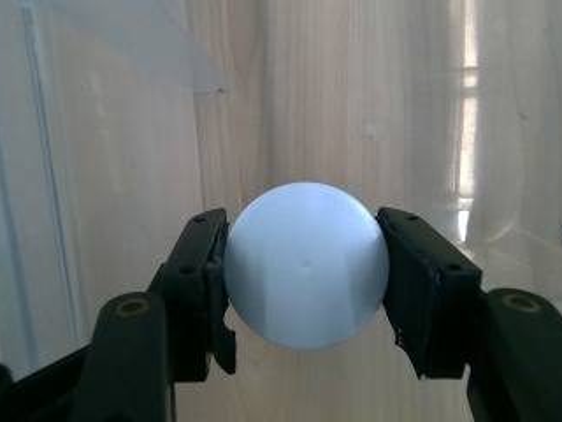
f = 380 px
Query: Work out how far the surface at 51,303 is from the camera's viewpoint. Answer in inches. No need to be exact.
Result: Maybe 6 inches.
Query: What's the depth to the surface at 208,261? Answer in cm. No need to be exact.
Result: About 8 centimeters from the camera.
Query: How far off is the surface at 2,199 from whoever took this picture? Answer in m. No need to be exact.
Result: About 0.15 meters.
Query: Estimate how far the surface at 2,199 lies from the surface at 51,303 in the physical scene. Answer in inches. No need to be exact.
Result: roughly 2 inches
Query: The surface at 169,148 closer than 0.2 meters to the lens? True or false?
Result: true
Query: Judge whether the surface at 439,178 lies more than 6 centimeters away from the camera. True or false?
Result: true
